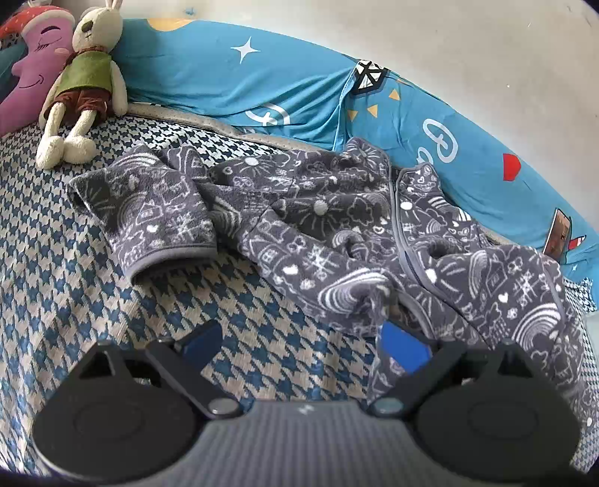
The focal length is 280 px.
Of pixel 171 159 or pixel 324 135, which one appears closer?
pixel 171 159

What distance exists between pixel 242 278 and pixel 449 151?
1.273 feet

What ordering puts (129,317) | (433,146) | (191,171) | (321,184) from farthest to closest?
1. (433,146)
2. (321,184)
3. (191,171)
4. (129,317)

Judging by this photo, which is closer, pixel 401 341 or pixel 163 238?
pixel 401 341

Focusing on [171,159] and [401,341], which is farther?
[171,159]

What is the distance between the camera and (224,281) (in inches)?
9.05

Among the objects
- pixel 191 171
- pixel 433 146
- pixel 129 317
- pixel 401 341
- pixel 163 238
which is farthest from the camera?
pixel 433 146

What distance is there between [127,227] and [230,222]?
0.096m

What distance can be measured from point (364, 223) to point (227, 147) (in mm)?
209

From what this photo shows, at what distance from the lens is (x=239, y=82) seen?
1.185 ft

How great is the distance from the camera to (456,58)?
1.148 ft

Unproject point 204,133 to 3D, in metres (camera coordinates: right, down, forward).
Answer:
(-0.149, -0.181, 0.362)

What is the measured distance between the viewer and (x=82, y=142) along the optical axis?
0.237 meters

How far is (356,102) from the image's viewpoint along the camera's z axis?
1.218ft

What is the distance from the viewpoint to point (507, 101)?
1.231ft

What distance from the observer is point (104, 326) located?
0.163 m

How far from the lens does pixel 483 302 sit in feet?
0.713

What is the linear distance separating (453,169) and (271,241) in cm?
36.0

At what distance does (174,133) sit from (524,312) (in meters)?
0.470

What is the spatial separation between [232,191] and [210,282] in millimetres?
88

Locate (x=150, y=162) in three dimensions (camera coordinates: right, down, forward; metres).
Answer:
(-0.166, -0.101, 0.254)

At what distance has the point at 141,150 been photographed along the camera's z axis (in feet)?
0.840

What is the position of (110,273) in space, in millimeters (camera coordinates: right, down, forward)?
(-167, 15, 196)
